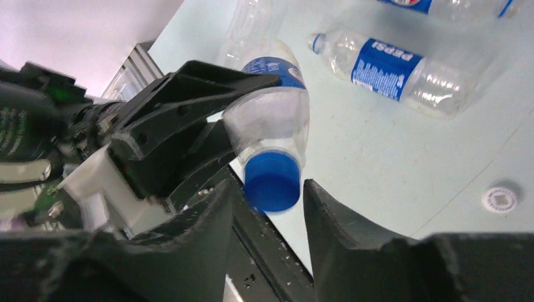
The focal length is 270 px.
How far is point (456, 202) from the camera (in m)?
0.34
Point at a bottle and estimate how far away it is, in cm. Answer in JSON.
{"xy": [401, 75], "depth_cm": 33.7}
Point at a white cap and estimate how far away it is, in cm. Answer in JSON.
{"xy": [499, 198], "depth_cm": 31.1}
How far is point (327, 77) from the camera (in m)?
0.44
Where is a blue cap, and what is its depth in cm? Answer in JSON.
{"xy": [271, 188], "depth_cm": 13.2}
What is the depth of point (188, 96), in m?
0.22
